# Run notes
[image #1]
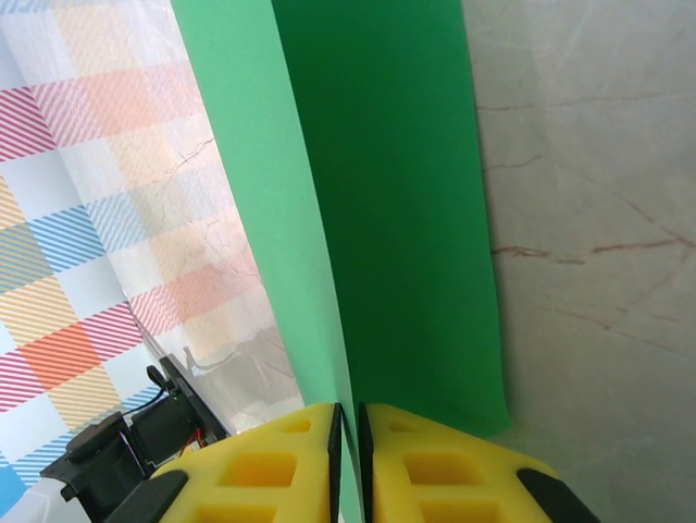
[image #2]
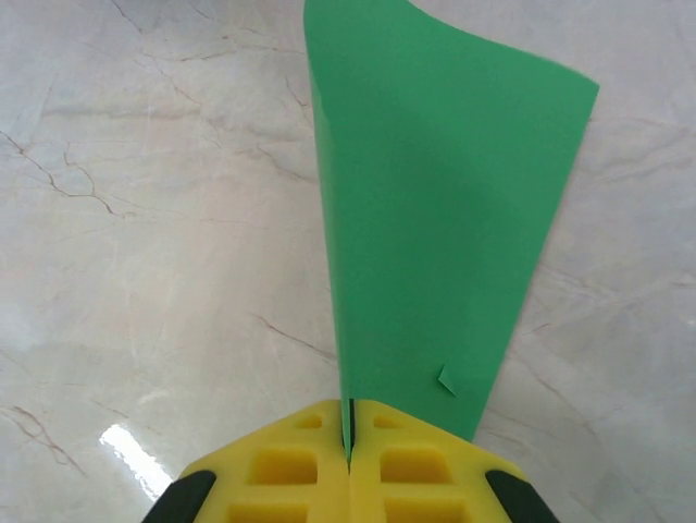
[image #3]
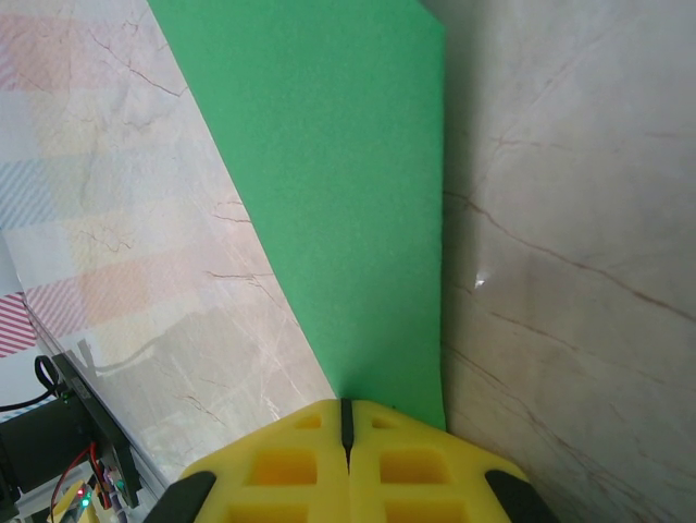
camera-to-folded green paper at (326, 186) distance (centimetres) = 7.5
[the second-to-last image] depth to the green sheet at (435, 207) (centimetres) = 12.9
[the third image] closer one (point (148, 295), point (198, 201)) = point (198, 201)
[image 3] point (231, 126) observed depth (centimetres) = 9.1
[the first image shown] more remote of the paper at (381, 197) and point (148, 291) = point (148, 291)
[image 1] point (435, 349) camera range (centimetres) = 8.1
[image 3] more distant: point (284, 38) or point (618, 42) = point (284, 38)
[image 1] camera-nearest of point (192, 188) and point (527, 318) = point (527, 318)
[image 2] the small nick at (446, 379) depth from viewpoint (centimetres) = 11.2
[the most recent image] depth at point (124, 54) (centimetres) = 12.6
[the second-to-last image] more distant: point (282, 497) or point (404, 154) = point (404, 154)
